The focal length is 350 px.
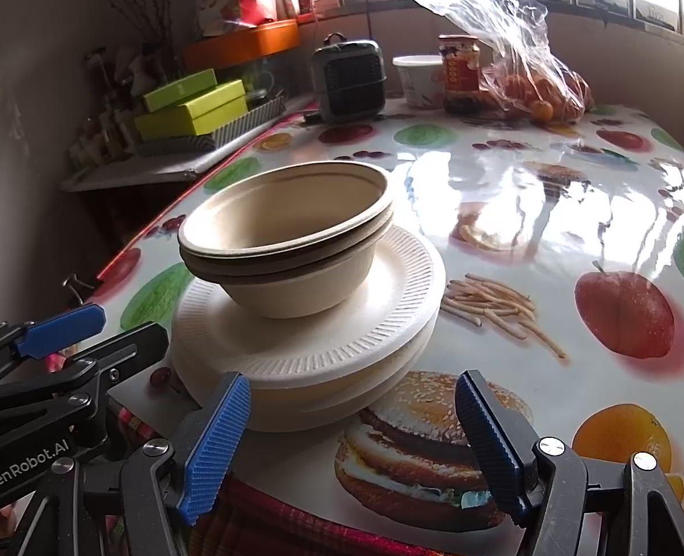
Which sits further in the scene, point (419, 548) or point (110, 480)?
point (419, 548)

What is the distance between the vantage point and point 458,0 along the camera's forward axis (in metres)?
0.447

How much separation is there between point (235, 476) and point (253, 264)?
0.359 feet

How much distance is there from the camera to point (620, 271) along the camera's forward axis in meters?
0.203

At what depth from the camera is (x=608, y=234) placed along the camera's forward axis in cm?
23.4

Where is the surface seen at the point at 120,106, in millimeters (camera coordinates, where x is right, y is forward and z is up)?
(-698, 839, 539)

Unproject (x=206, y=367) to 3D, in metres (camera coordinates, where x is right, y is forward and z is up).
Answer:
(-0.071, 0.169, -0.046)

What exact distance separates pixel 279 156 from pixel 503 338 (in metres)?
0.398

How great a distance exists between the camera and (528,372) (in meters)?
0.167

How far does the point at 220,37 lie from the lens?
64.2cm

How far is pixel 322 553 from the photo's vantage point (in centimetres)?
12.3

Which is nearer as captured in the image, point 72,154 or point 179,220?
point 179,220

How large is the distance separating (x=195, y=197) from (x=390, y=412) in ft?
1.248

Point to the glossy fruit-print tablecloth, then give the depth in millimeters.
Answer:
[622, 215], 249 millimeters

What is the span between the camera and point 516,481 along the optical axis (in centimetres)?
6.4

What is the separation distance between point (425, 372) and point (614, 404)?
112 mm

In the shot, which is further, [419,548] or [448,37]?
[448,37]

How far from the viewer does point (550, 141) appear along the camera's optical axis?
15.31 inches
